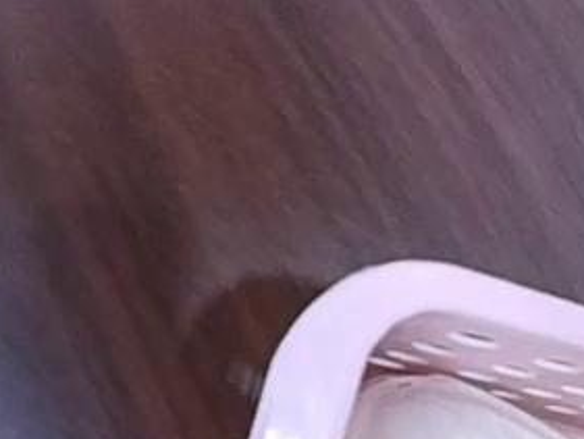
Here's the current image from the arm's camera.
Pixel (113,379): less than 30 cm from camera?
[A] No
[B] Yes
B
As seen in the photo, which lies farther from the camera: pixel (283,412) or pixel (192,125)?
[A] pixel (283,412)
[B] pixel (192,125)
B
Depth estimate for pixel (497,329), please.
[A] 2.2 cm
[B] 9.3 cm
[C] 19.0 cm
[D] 4.5 cm
B
Quick one: depth of pixel (391,298)?
[A] 8.7 cm
[B] 3.4 cm
[C] 5.4 cm
[D] 2.1 cm
A
